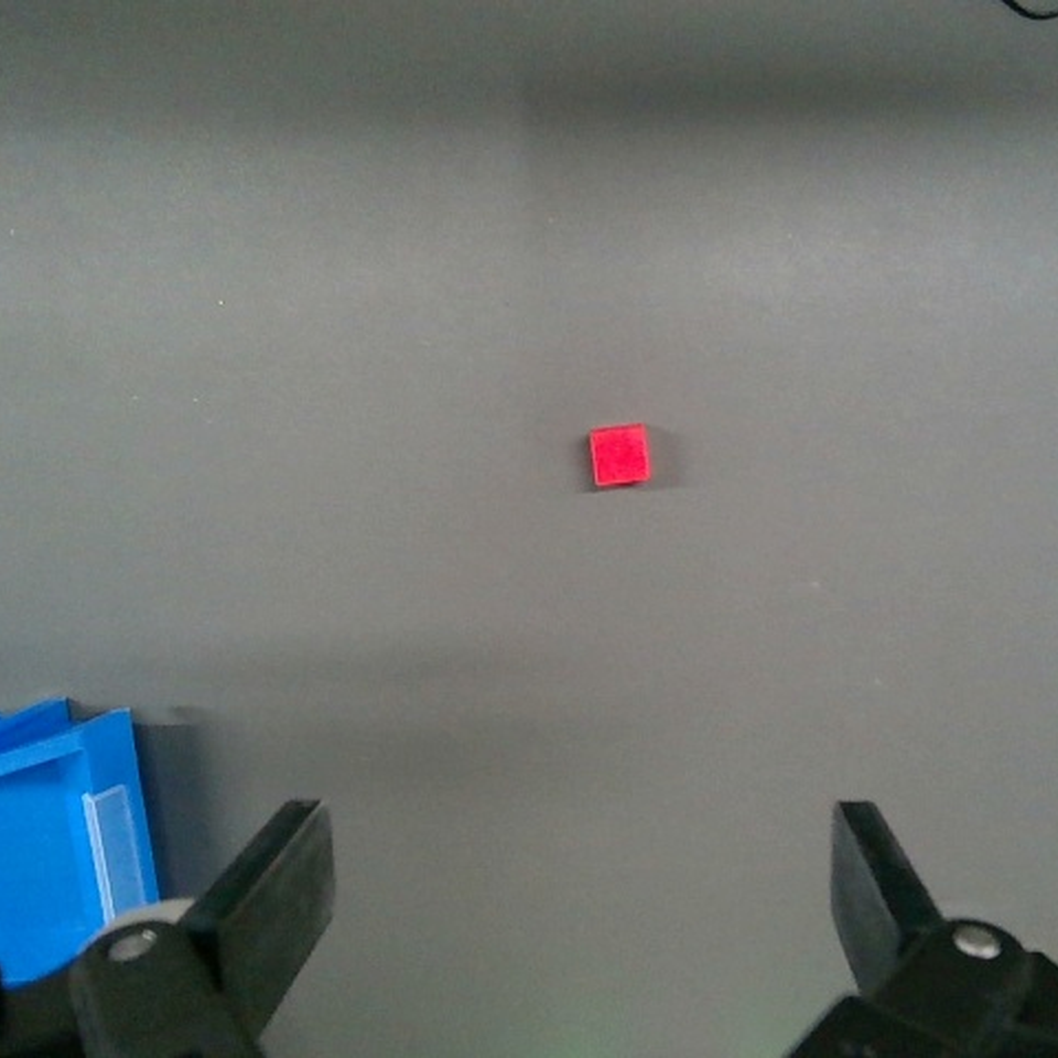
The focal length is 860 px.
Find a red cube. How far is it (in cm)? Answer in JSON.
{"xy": [618, 446], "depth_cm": 58.3}
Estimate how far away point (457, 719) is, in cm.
62.7
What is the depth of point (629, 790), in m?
0.633
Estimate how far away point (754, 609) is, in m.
0.610
